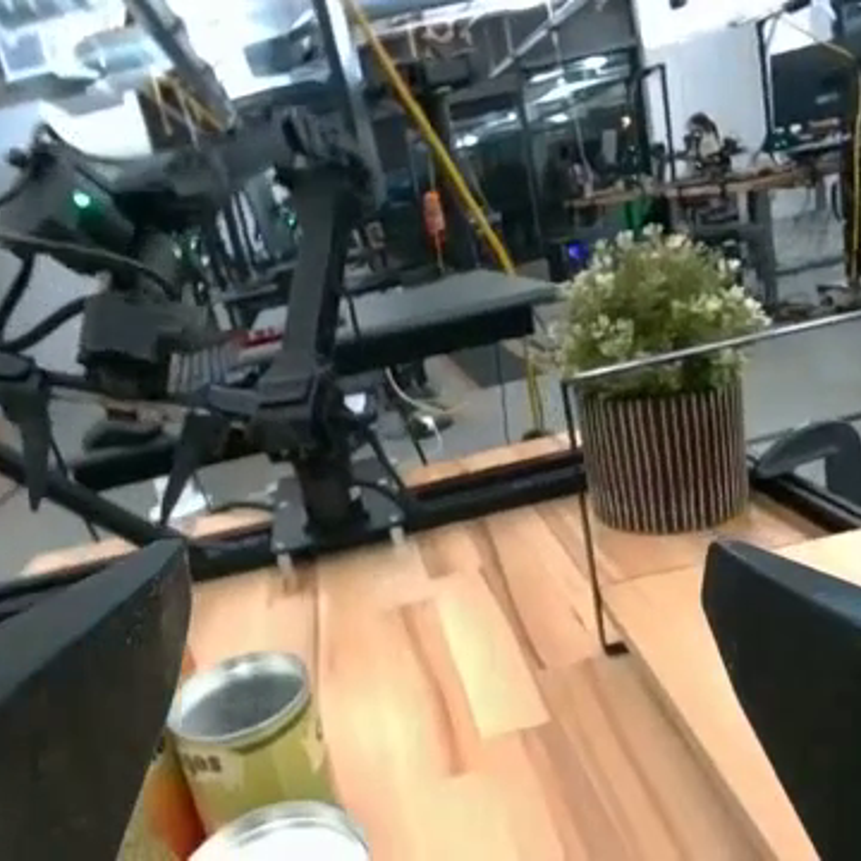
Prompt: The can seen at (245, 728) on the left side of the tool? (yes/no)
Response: Yes.

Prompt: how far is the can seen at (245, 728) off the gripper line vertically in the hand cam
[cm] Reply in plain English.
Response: 19.6 centimetres down.

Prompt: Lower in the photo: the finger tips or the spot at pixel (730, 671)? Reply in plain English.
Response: In the photo, the spot at pixel (730, 671) appears lower than the finger tips.

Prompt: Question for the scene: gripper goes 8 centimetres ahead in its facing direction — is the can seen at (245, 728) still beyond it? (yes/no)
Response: Yes.

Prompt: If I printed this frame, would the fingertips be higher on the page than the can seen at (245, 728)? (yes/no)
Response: Yes.

